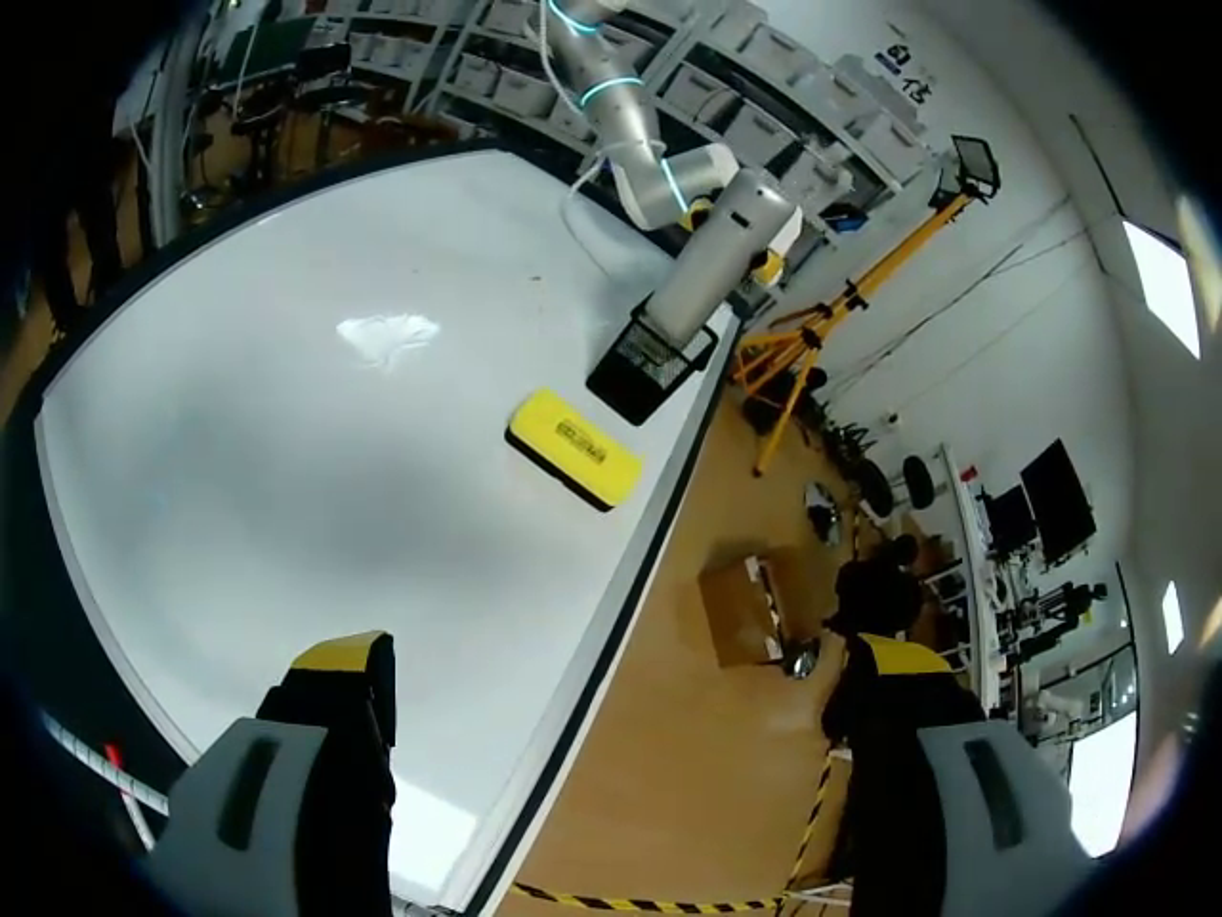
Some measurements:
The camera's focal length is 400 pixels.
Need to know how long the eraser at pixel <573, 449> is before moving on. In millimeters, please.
Approx. 114 millimeters.
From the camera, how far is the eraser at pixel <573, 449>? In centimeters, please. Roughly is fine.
Approx. 31 centimeters.
